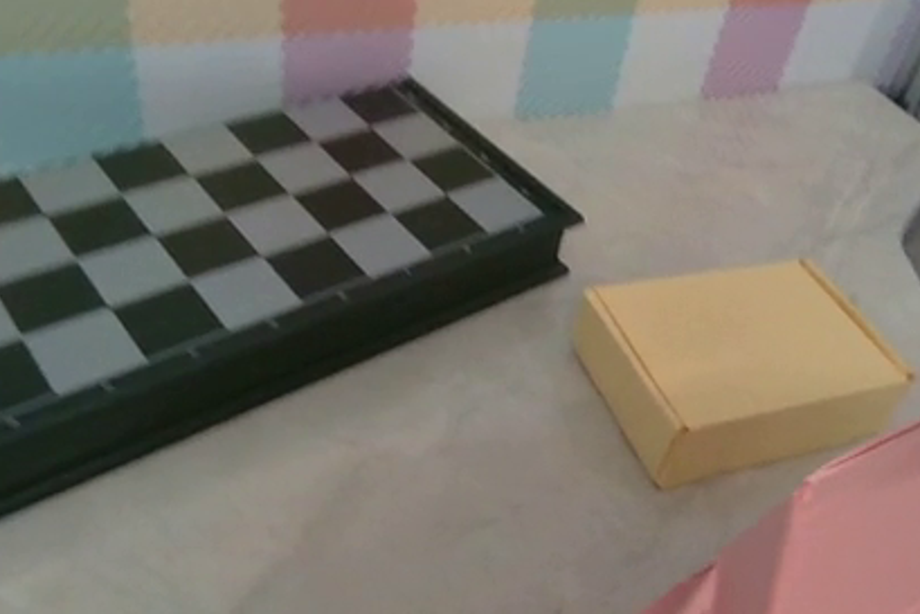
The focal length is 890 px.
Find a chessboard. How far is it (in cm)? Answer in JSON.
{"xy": [52, 322], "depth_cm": 39.8}
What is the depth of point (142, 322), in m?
0.41
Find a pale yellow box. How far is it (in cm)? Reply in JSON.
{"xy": [727, 367], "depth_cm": 44.7}
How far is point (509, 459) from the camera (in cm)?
43.8
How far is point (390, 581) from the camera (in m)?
0.38
